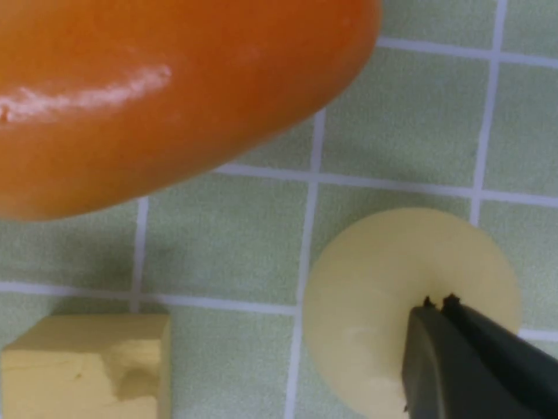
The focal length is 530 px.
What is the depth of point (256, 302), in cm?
15.6
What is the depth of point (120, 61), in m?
0.098
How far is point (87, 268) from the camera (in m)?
0.153
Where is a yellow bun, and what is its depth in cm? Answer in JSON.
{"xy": [410, 254], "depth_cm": 12.3}
